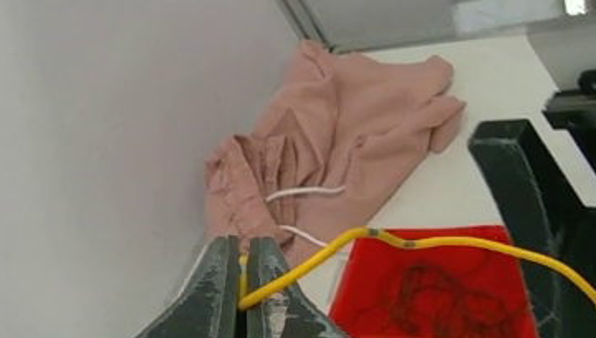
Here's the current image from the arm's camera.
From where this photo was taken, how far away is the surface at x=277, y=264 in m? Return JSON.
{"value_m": 0.126}

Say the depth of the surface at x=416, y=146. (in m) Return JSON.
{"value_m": 0.804}

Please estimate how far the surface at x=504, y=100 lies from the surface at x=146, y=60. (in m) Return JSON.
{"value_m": 0.425}

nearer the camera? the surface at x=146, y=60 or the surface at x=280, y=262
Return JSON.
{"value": "surface at x=280, y=262"}

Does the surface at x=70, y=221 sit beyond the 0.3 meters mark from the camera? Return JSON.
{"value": true}

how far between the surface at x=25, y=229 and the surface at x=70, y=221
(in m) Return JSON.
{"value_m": 0.056}

